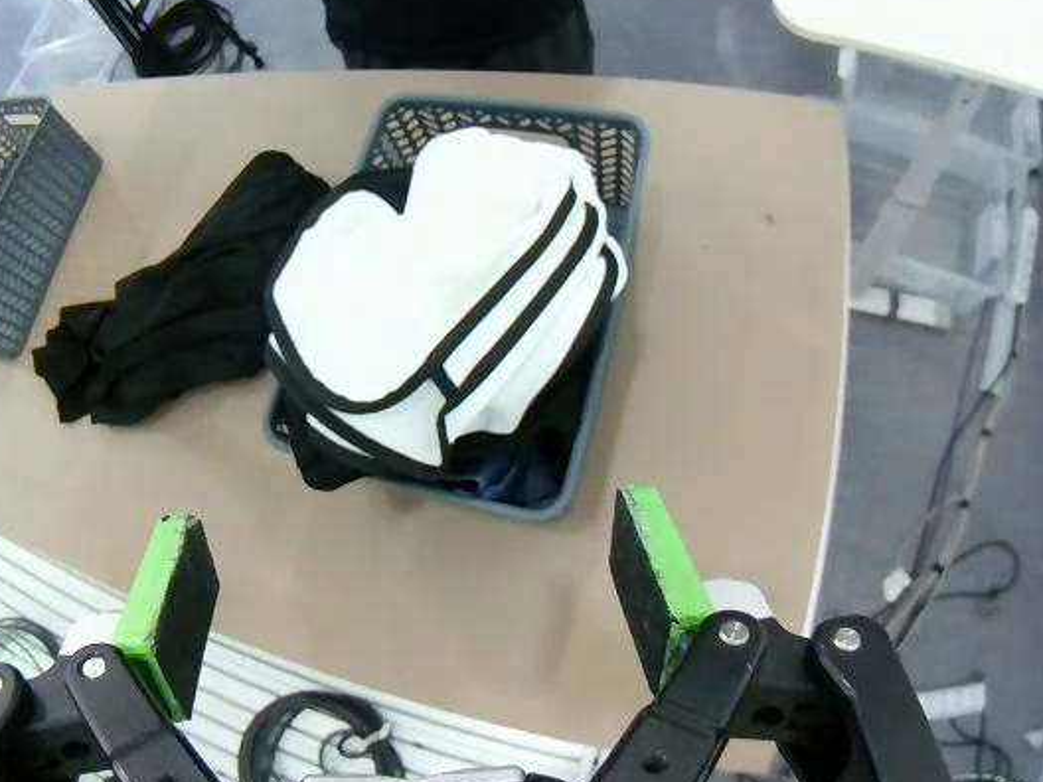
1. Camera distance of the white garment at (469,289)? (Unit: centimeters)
39.8 cm
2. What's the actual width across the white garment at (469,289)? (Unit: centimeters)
14.7 cm
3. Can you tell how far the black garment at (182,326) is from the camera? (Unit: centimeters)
63.3 cm
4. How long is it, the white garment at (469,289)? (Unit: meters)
0.223 m
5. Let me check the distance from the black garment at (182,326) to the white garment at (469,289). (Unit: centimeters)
34.6 cm
